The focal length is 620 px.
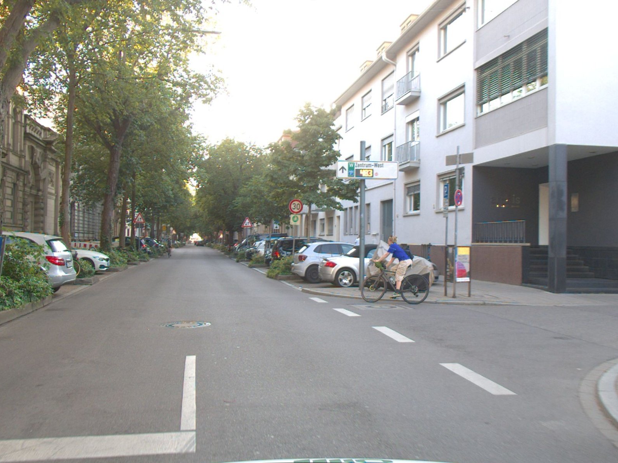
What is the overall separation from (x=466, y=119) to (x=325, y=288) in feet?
28.4

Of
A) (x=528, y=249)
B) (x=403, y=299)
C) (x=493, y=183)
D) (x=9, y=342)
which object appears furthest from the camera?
(x=493, y=183)

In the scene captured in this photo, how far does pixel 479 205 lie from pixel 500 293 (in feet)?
20.3

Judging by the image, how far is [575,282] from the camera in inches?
708

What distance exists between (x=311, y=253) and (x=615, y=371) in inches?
610

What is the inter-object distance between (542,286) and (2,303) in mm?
14371

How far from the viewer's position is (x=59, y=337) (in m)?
9.64

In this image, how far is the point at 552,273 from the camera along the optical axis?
699 inches

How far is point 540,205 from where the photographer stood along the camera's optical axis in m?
22.9

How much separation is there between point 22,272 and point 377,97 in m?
26.1

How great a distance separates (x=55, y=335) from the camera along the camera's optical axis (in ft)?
33.1

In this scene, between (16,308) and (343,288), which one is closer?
(16,308)

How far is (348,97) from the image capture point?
40926 mm

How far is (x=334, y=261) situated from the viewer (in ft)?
65.9

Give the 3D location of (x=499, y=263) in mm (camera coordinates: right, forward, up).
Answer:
(6393, 20960, -1033)

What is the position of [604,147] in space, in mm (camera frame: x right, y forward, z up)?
(8519, 17960, 2305)

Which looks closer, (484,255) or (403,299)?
(403,299)

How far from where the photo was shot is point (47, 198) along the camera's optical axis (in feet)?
133

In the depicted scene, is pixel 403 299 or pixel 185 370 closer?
pixel 185 370

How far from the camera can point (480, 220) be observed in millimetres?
22941

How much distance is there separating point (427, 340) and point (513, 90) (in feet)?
43.8

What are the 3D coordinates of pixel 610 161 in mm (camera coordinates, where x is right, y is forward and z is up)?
(9300, 19176, 2044)

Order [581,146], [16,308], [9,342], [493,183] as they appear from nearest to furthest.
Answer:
[9,342] → [16,308] → [581,146] → [493,183]
